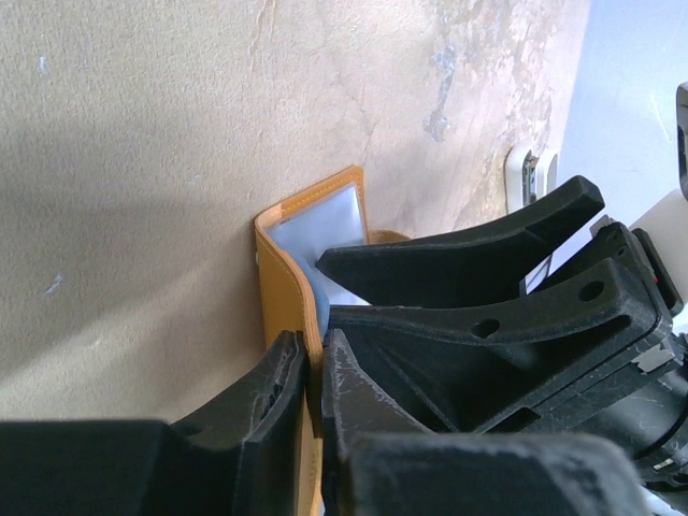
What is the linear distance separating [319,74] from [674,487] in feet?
0.700

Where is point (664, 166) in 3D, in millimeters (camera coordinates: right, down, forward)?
(383, -109, 551)

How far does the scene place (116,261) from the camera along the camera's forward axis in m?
0.143

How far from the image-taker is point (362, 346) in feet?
0.570

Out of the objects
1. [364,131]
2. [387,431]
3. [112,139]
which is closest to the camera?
[387,431]

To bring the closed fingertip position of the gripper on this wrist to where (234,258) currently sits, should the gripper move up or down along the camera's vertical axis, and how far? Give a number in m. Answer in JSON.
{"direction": "up", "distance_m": 0.026}

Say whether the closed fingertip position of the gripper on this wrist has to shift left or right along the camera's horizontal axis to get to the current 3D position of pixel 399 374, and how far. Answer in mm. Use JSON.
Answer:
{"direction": "right", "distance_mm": 30}

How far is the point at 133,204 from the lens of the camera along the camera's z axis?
5.63 inches

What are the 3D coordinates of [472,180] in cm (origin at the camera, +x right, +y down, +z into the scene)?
(10.2, -6.2, 36.9)

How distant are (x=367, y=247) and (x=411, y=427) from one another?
143 millimetres

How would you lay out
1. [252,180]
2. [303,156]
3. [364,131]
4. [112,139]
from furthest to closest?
[364,131] > [303,156] > [252,180] > [112,139]

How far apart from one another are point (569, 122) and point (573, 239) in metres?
0.474

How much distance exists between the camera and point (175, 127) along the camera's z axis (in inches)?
5.80

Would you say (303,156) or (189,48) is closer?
(189,48)

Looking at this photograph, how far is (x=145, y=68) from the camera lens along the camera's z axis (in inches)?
5.27

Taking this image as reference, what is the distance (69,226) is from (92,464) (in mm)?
118

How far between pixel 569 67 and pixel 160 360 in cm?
52.7

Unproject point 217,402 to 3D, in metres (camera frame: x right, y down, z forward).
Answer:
(-0.023, 0.027, 0.084)

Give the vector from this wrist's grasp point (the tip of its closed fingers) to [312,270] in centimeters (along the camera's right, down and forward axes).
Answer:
(-0.6, -2.1, 7.0)

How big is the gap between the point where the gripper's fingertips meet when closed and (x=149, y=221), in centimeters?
6.6

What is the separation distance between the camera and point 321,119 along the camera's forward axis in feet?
0.667

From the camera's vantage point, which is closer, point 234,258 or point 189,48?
point 189,48

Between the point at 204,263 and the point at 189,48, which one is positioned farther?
the point at 204,263

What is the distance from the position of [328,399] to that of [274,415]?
1.3cm

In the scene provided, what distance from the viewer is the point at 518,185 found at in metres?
0.428

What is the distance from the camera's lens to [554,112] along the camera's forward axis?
508mm

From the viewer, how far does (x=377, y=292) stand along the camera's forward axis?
221mm
